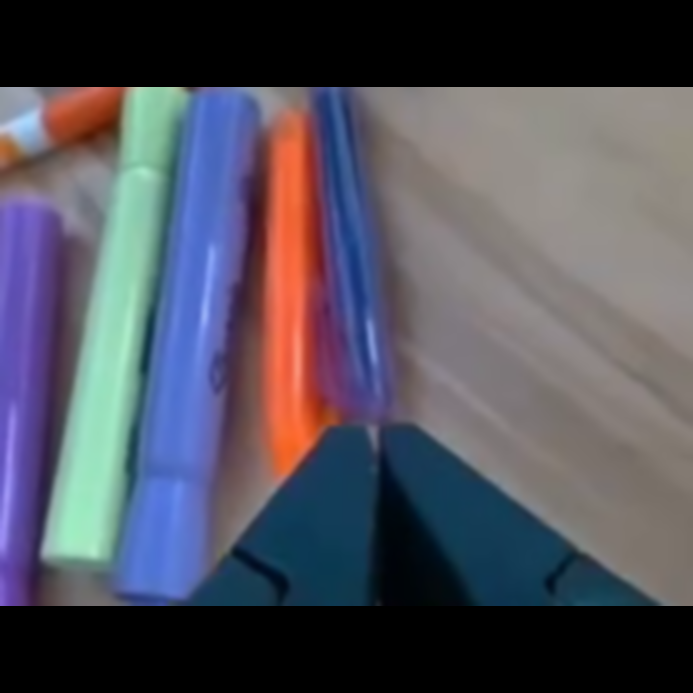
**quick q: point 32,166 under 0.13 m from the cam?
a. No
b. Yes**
a

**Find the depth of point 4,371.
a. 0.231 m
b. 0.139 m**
a

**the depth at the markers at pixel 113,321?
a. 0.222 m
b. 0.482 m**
a

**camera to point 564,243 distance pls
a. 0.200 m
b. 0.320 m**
a

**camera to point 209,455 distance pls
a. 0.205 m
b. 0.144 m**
a

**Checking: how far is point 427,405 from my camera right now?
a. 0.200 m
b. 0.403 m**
a

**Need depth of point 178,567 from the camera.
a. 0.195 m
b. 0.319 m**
a

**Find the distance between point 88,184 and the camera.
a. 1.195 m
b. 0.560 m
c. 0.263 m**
c

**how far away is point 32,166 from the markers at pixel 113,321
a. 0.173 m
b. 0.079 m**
b

